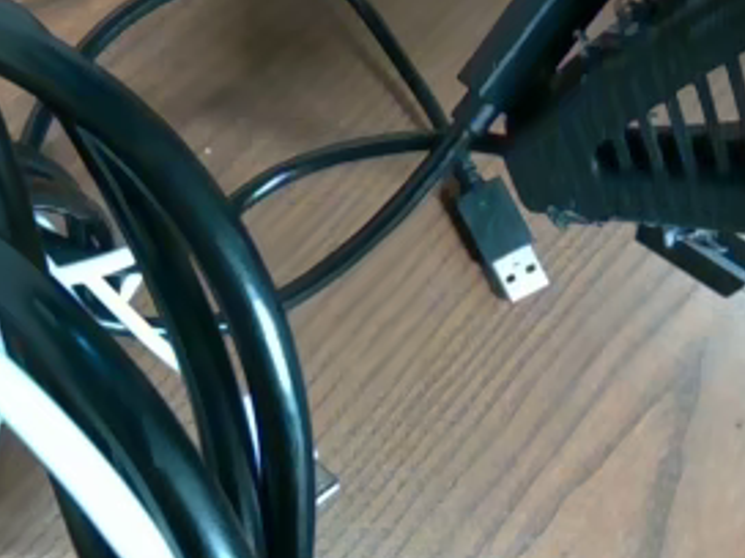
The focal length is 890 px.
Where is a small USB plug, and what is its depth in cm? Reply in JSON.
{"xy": [491, 225], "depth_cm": 24.8}
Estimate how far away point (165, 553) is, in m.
0.069
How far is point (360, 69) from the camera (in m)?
0.246
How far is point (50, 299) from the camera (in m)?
0.072
